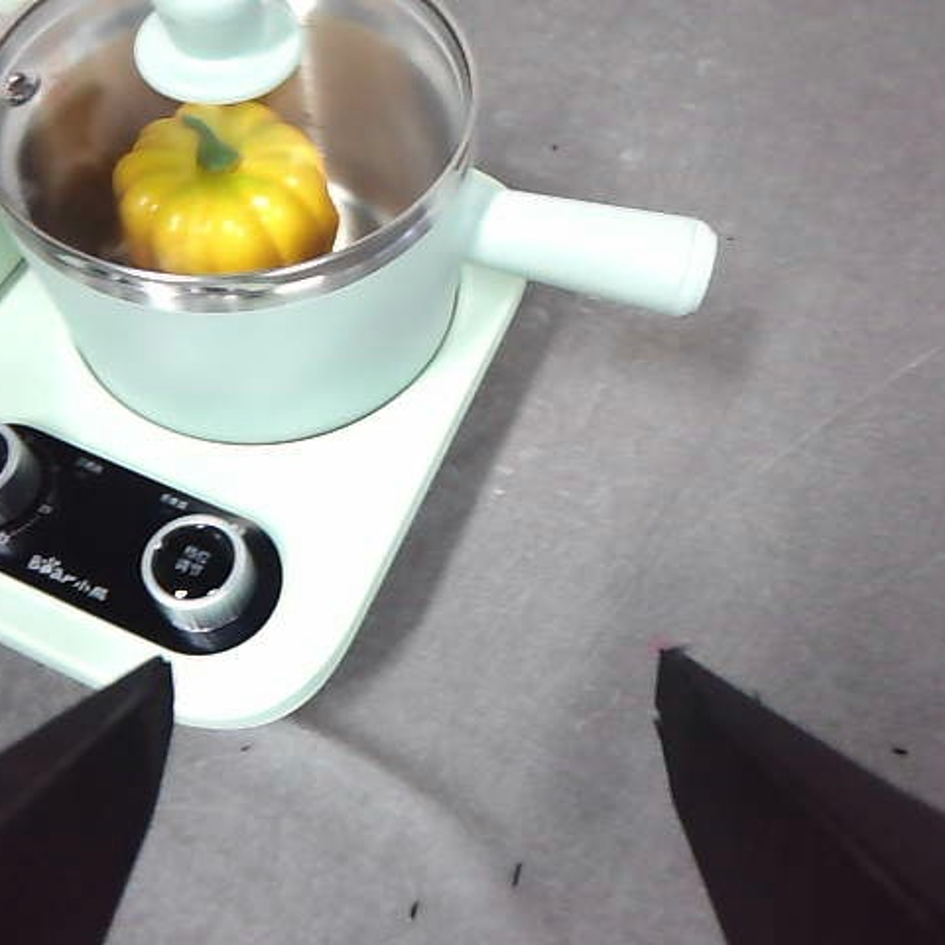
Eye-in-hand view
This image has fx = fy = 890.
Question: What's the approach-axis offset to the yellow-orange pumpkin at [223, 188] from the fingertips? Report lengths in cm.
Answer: 22.7 centimeters

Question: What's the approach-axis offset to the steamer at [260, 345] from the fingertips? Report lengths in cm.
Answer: 16.1 centimeters

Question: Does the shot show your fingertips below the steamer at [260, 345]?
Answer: yes

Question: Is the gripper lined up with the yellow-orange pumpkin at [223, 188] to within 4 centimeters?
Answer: no

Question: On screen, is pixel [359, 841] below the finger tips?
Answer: yes

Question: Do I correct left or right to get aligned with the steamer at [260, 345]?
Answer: left

